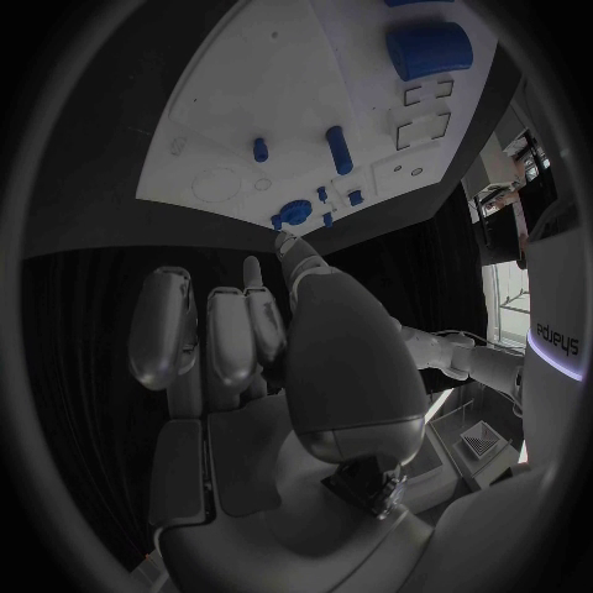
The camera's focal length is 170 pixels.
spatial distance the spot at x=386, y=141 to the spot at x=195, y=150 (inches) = 9
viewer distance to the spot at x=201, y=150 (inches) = 5
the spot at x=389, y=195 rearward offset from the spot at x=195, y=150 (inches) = 7
